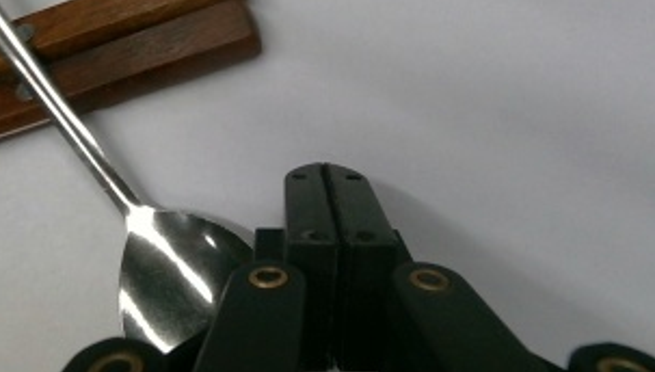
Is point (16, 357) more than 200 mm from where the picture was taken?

No.

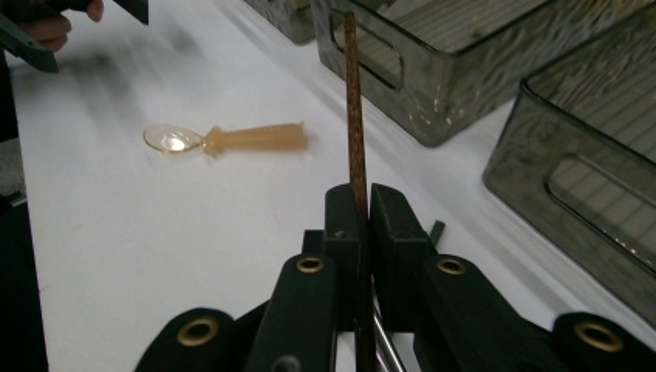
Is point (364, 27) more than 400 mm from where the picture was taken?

No.

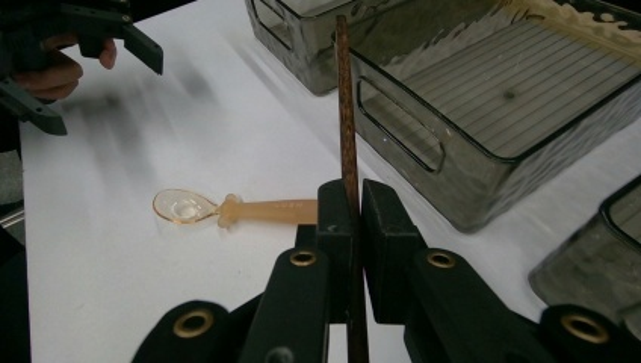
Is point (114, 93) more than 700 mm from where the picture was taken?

No.

